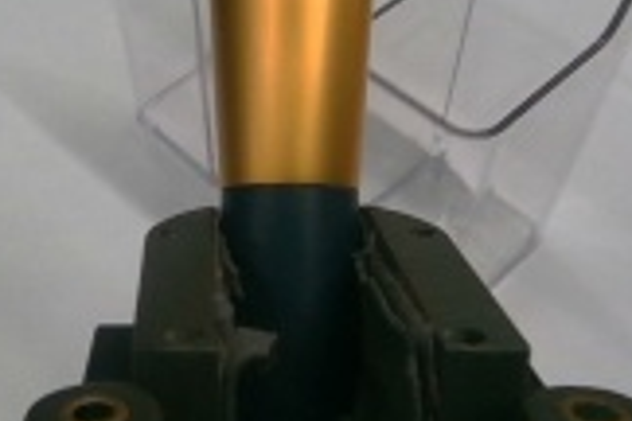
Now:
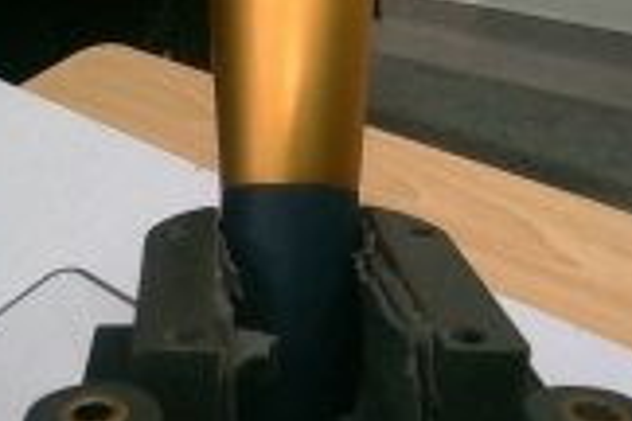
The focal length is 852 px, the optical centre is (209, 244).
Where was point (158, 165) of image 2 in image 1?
out of view
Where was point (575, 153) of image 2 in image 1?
out of view
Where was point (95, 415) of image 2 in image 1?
on the gripper
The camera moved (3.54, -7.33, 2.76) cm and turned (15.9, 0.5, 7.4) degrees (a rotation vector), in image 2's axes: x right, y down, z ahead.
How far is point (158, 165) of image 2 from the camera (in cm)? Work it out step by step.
Match in image 1: out of view, so can't triangulate
Estimated depth ≈ 44.2 cm
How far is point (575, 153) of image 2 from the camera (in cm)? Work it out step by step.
Match in image 1: out of view, so can't triangulate
Estimated depth ≈ 148.9 cm
